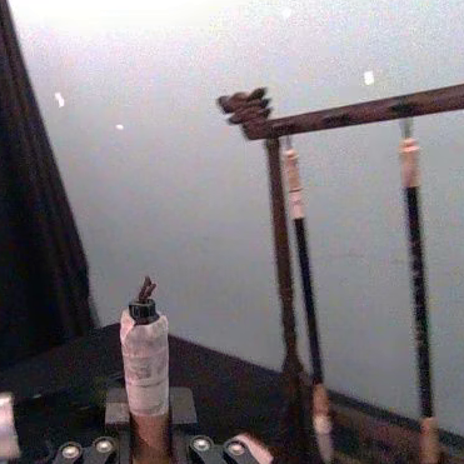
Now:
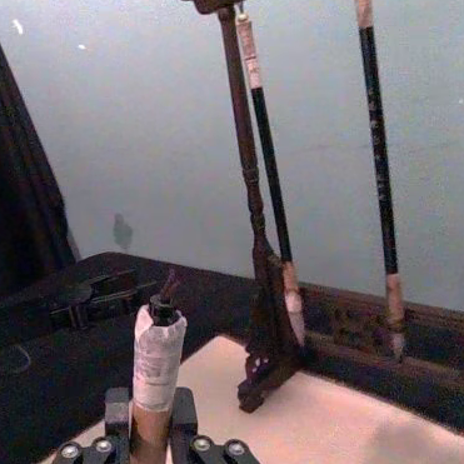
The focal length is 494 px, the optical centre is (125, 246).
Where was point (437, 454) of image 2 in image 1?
out of view
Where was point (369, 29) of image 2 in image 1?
[415, 188]
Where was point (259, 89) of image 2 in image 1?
[302, 219]
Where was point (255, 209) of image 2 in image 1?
[288, 325]
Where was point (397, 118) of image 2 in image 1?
[431, 240]
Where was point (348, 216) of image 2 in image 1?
[377, 325]
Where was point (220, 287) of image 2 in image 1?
[243, 376]
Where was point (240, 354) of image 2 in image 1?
[264, 459]
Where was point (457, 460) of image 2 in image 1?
out of view
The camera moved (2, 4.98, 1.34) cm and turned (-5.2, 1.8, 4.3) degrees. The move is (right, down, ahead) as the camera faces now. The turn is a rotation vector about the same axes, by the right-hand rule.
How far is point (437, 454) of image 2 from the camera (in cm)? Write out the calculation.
Same point in image 1: out of view, so can't triangulate
Estimated depth ≈ 34.0 cm
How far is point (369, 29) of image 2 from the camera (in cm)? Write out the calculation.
Same point in image 1: (415, 188)
Lens distortion: small
With the camera's turn undone = (415, 188) rotated by (5.2, -1.8, -4.3) degrees = (392, 122)
Parallax in y = 122 − 29 = 93 px
Pixels from centre = 122 − 246 = -124 px
Depth = (focal length × move down − pixels from centre × move ahead) / parallax = (494 × 4.98 − (-124) × 1.34) / 93 = (2460.12 − (-166.16)) / 93 = 2626.28 / 93 = 28.2 cm
